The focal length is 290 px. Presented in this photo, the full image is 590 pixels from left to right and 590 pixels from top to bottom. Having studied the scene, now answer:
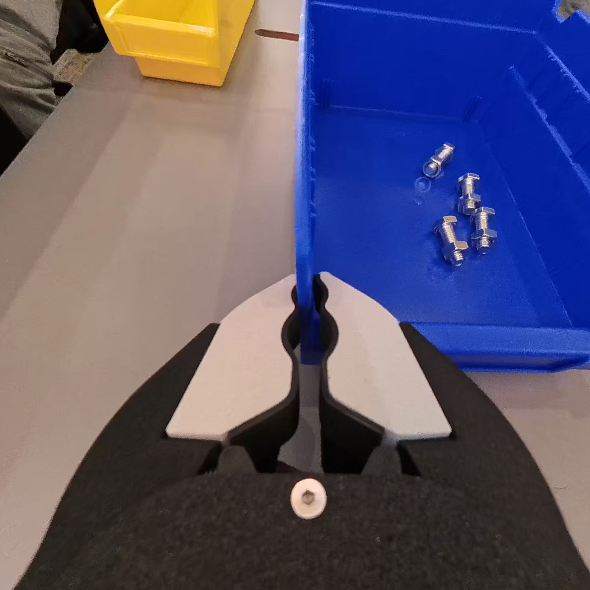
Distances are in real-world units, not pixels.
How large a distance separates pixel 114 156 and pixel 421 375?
0.949 ft

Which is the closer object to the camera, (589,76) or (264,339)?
(264,339)

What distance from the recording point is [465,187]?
0.791ft

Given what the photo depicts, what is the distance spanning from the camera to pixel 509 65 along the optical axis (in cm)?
25.9

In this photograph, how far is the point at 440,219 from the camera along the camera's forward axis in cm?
22.2

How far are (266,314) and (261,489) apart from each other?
0.06 meters

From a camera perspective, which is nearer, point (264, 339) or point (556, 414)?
point (264, 339)

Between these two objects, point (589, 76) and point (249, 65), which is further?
point (249, 65)

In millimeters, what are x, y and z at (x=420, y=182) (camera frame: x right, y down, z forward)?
(115, -102, 256)

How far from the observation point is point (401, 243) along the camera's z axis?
22.2 cm

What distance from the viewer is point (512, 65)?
0.26m

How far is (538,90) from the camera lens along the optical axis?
23.1 centimetres

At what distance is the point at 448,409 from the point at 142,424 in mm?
70

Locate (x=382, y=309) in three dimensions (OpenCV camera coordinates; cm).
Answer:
(3.1, 0.5, 10.0)

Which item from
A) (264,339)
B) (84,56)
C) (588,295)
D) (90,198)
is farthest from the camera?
(84,56)

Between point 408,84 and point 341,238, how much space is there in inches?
7.54

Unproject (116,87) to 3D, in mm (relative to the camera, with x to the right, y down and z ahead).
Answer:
(-175, -205, 301)

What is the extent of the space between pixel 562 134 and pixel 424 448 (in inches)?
11.09

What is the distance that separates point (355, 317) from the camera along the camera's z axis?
97mm

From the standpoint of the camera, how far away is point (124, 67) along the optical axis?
318 millimetres

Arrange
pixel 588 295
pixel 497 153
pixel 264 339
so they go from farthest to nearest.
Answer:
pixel 497 153 → pixel 588 295 → pixel 264 339

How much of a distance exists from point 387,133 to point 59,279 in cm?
30.1

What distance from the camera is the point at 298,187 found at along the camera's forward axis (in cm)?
11.6
